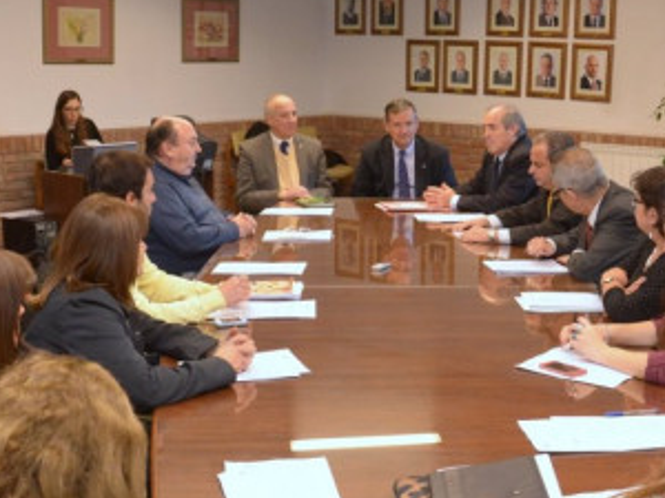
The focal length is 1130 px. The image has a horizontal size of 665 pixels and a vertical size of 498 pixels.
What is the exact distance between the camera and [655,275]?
11.2 ft

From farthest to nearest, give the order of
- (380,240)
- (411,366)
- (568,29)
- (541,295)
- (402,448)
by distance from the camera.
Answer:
(568,29) > (380,240) > (541,295) > (411,366) > (402,448)

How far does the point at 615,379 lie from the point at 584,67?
6.72 meters

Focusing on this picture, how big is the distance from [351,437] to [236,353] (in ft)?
1.90

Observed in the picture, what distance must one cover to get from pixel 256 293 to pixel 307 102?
7.17 m

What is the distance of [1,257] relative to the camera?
88.2 inches

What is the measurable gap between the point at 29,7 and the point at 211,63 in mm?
1862

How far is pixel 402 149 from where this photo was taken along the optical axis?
263 inches

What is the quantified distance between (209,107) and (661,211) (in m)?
6.95

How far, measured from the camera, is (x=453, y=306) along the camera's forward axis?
370 centimetres

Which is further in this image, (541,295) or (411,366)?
(541,295)

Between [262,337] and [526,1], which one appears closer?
[262,337]

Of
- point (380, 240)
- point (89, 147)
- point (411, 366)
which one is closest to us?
point (411, 366)

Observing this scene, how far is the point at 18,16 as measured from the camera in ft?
27.7

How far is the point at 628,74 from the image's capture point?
29.3 ft

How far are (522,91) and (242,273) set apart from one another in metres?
5.90

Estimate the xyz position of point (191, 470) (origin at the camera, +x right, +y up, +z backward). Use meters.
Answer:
(-0.28, -0.45, -2.30)

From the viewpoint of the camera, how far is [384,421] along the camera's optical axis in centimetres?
255

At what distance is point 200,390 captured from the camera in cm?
277

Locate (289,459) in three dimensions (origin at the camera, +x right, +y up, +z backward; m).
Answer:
(-0.09, -0.44, -2.35)

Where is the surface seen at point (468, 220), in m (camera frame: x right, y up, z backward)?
(0.67, 0.14, -5.50)

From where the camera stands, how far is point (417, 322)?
347 cm

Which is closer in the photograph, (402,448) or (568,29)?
(402,448)
